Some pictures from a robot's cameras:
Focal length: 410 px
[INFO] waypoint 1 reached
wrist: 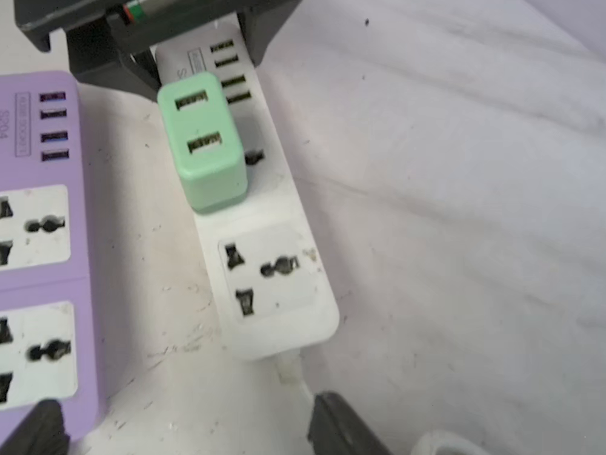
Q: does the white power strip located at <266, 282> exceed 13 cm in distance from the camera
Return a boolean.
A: true
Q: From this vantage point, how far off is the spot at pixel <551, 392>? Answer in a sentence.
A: From the lens, the spot at pixel <551, 392> is about 25.3 cm away.
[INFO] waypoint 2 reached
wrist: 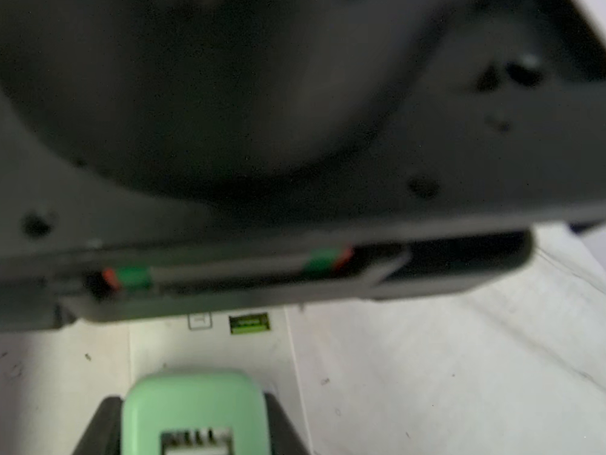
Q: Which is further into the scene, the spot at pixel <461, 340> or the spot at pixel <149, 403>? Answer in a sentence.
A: Checking the spot at pixel <461, 340> against the spot at pixel <149, 403>, the farther from the camera turns out to be the spot at pixel <461, 340>.
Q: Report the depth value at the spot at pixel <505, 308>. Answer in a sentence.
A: The spot at pixel <505, 308> is at a depth of 26.6 cm.
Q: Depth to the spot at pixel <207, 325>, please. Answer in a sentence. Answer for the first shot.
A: Seen from the camera, the spot at pixel <207, 325> lies at a depth of 20.0 cm.
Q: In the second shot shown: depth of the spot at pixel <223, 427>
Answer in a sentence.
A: The camera is separated from the spot at pixel <223, 427> by 7.7 cm.
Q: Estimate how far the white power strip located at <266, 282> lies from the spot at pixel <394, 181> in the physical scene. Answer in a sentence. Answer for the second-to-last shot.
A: The straight-line distance between the spot at pixel <394, 181> and the white power strip located at <266, 282> is 11.6 cm.
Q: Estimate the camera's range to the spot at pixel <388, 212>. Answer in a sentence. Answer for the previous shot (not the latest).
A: Seen from the camera, the spot at pixel <388, 212> lies at a depth of 25.6 cm.
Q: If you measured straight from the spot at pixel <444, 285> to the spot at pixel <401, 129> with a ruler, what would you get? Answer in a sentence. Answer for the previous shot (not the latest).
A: distance from the spot at pixel <444, 285> to the spot at pixel <401, 129> is roughly 9.1 cm
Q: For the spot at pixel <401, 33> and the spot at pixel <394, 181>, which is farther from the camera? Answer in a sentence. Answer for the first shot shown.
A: Between the spot at pixel <401, 33> and the spot at pixel <394, 181>, the greater distance from the camera belongs to the spot at pixel <401, 33>.
